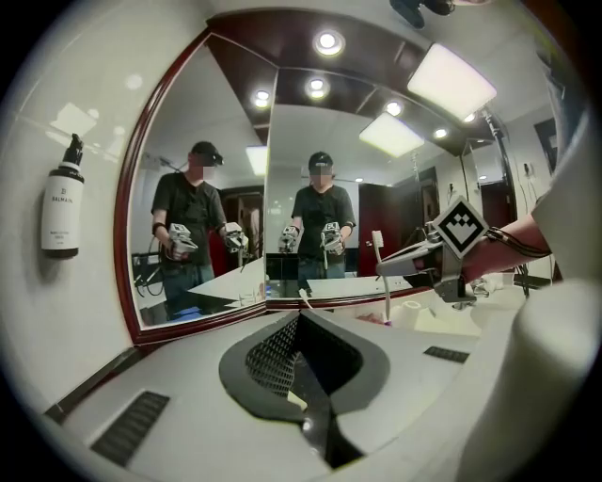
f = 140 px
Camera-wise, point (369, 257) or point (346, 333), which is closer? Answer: point (346, 333)
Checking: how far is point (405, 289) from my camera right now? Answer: approximately 19.4 inches
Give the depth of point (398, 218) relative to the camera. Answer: approximately 75.7 inches
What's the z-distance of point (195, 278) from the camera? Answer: approximately 33.8 inches
